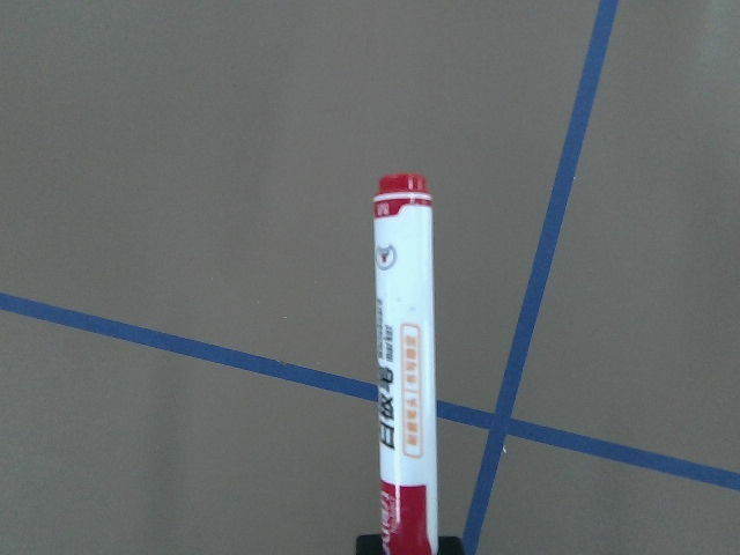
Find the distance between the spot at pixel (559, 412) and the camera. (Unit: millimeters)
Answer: Around 318mm.
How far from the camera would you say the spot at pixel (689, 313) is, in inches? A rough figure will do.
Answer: Around 12in.
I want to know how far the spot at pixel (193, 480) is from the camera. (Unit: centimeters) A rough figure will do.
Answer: Around 33cm.
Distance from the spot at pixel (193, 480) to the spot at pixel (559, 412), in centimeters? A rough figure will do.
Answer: Around 22cm.
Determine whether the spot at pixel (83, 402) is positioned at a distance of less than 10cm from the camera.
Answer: Nope.
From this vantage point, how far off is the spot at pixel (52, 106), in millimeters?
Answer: Around 317mm.
